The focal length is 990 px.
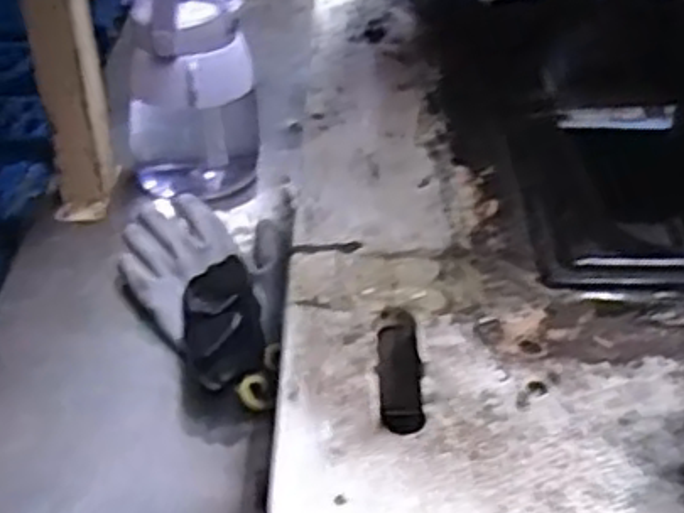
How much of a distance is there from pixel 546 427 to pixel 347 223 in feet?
0.560

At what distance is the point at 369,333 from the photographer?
453 mm

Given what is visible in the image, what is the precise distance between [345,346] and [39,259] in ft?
1.324

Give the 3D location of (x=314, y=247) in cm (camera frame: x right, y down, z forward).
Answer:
(-1.4, -0.5, 50.8)

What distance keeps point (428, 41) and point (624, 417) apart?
38.7 cm

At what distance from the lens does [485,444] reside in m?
0.394

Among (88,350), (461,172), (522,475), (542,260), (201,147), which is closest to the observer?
(522,475)

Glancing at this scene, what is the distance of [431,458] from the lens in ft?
1.276

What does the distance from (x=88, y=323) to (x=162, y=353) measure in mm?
62

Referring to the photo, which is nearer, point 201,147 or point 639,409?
point 639,409

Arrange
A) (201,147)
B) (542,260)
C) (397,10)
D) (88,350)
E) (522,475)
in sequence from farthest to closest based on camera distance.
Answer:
(201,147)
(397,10)
(88,350)
(542,260)
(522,475)

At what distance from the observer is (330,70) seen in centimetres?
68.7

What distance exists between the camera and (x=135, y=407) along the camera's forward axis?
630mm

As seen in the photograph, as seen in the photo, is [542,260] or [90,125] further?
[90,125]

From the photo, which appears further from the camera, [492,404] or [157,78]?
[157,78]

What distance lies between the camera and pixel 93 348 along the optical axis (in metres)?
0.681

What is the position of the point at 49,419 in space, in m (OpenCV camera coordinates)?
(-0.183, 0.102, 0.615)

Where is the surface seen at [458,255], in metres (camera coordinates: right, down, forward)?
(0.058, 0.000, 0.497)

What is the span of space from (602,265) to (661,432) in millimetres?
103

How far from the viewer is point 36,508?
554 mm

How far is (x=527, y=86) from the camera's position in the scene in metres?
0.623

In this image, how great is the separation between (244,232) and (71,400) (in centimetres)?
20.0

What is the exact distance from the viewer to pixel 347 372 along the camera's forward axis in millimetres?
430
